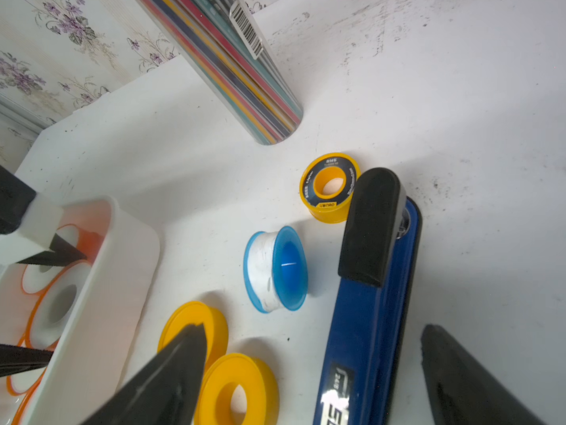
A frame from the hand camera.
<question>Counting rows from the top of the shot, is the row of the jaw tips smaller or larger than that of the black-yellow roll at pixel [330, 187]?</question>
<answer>Larger</answer>
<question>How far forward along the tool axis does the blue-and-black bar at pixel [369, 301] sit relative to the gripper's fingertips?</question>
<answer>3.7 centimeters</answer>
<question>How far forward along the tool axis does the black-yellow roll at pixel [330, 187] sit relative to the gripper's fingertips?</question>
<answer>13.9 centimeters</answer>
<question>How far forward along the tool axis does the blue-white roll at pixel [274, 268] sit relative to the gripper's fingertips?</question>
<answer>6.7 centimeters</answer>
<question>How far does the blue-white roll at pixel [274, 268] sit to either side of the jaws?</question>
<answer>Left by 2.2 centimeters</answer>
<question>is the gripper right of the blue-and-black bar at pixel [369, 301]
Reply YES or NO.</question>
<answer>NO</answer>
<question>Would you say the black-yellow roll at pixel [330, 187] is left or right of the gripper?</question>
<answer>Right</answer>
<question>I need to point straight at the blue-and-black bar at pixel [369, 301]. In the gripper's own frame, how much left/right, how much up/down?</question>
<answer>Right by 3.2 centimeters; down by 2.3 centimeters</answer>
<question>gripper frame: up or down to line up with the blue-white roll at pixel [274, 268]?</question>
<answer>Down</answer>
